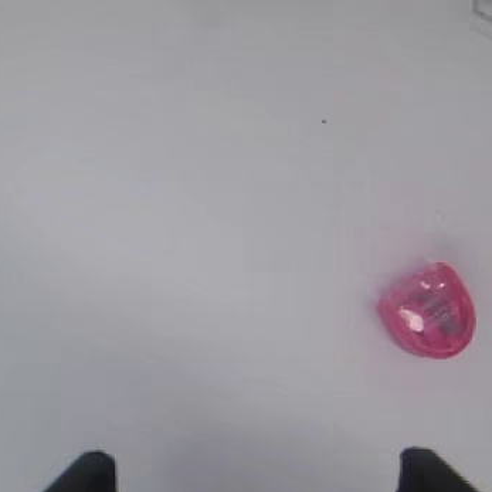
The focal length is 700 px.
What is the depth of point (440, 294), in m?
0.313
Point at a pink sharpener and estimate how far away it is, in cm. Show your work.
Pixel: (430, 308)
Opposite edges: (407, 272), (450, 357)
Size in the image = sqrt((450 - 407)^2 + (357 - 272)^2) = 95 px
Physical size ≈ 4.3 cm
Distance from the camera = focal length * physical size / size in the image = 700 * 4.3 / 95 = 31.7 cm
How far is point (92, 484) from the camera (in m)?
0.103
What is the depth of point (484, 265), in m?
0.332
